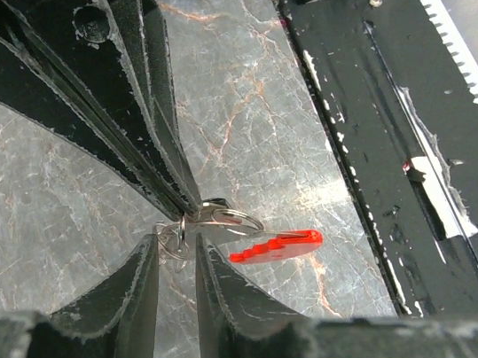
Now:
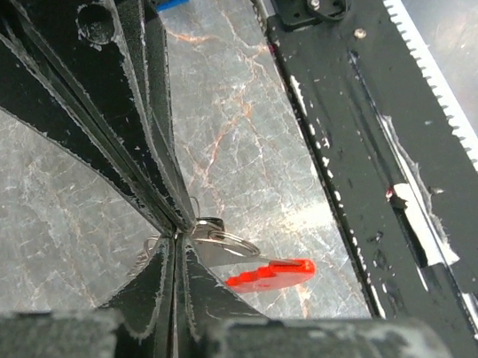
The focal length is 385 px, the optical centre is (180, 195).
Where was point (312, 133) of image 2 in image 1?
[327, 108]
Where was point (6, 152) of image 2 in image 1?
[26, 140]
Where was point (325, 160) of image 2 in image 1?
[340, 136]
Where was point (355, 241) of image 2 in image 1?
[371, 216]
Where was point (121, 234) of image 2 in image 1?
[140, 216]
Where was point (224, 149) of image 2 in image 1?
[238, 128]
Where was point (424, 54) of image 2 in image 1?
[444, 19]
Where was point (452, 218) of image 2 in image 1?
[472, 190]
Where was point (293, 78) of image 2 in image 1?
[306, 52]
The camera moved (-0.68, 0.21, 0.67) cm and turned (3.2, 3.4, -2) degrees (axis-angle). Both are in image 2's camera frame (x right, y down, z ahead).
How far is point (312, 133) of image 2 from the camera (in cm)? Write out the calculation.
Match in image 1: (327, 108)
Lens distortion: small
Without the rotation = (327, 108) rotated by (-3.2, -3.4, 2) degrees = (302, 136)
Shift in x = 302 - 312 = -10 px
Pixels from centre = 302 - 180 = 122 px
Depth = (focal length * move right - pixels from centre * move ahead) / shift = (385 * (-0.68) - 122 * 0.67) / (-10) = (-261.8 - 81.74) / (-10) = -343.54 / (-10) = 34.4 cm
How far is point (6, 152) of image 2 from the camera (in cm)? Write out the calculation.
Match in image 1: (26, 140)
Lens distortion: small
Without the rotation = (26, 140) rotated by (-3.2, -3.4, 2) degrees = (2, 155)
Shift in x = 2 - 6 = -4 px, too small to triangulate
Depth ~ 40.2 cm
